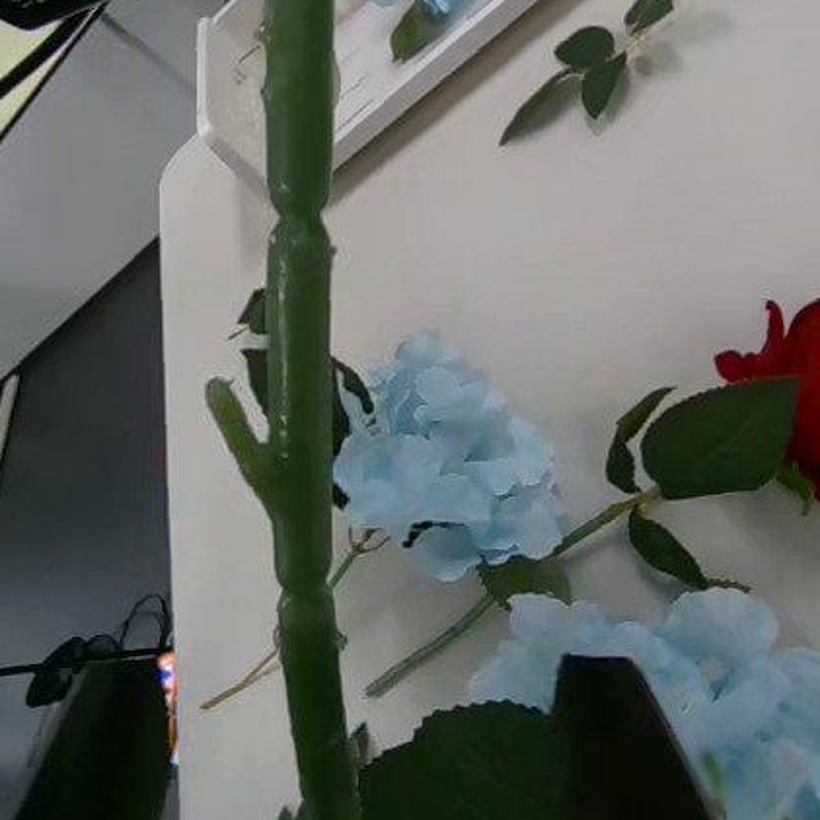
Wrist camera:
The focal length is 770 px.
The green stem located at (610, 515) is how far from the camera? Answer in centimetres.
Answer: In this image, the depth of the green stem located at (610, 515) is roughly 36 centimetres.
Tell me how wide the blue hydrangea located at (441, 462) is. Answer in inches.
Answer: The blue hydrangea located at (441, 462) has a width of 4 inches.
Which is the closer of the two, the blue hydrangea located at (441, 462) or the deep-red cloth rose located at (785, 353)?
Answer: Looking at the blue hydrangea located at (441, 462) and the deep-red cloth rose located at (785, 353), what sits nearer the lens is the deep-red cloth rose.
